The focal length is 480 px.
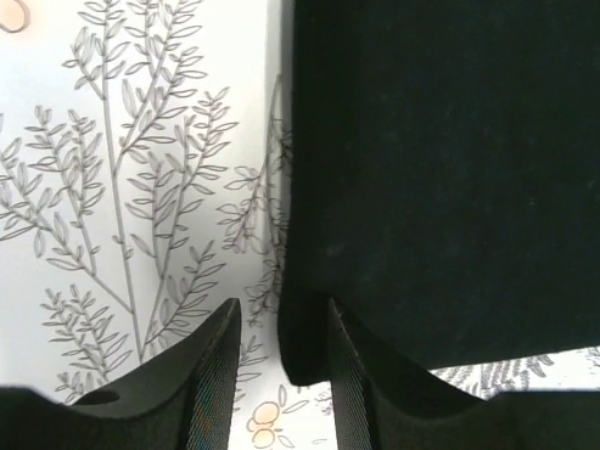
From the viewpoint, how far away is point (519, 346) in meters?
0.177

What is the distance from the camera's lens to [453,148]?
0.151 metres

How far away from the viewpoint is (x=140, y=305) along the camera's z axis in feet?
0.467

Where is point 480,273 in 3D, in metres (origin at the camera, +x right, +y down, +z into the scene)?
(0.061, 0.016, 0.164)

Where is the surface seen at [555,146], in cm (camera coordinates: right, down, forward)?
(8.3, -2.6, 15.9)

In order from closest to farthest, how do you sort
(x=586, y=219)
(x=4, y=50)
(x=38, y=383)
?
(x=4, y=50) < (x=38, y=383) < (x=586, y=219)

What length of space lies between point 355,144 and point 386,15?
3.6 cm

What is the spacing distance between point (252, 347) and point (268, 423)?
1.25 inches

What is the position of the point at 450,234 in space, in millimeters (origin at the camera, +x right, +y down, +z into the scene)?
(49, 3, 158)

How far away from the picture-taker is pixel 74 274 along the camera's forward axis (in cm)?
13.5

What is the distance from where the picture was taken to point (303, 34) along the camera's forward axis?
0.134 metres

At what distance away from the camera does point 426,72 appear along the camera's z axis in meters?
0.144

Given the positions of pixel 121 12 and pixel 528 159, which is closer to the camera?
pixel 121 12

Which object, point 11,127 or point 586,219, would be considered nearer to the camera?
point 11,127

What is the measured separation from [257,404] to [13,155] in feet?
0.354

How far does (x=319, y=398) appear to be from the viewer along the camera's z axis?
0.555 ft

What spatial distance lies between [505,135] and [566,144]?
23 mm

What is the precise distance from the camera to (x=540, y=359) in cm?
19.6

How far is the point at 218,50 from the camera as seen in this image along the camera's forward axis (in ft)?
0.431

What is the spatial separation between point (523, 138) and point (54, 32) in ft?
0.458

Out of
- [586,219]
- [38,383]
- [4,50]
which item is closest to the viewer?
[4,50]

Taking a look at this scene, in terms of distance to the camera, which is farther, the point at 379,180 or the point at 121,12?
the point at 379,180

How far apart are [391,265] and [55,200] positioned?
0.335ft
